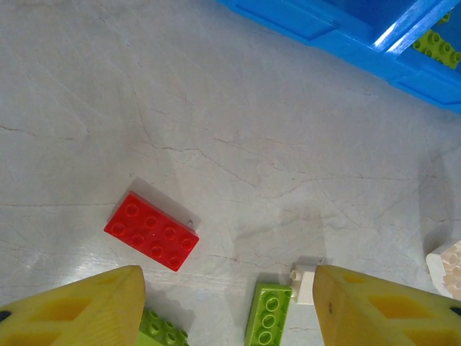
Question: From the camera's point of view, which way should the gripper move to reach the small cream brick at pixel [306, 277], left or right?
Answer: right

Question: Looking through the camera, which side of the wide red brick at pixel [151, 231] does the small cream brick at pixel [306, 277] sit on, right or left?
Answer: right

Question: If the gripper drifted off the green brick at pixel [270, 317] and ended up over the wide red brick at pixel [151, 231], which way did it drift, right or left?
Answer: left

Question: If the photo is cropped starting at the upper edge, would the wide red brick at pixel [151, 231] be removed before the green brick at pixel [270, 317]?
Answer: yes

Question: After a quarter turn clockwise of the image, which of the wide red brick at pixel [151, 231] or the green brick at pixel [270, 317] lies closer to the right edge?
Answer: the wide red brick

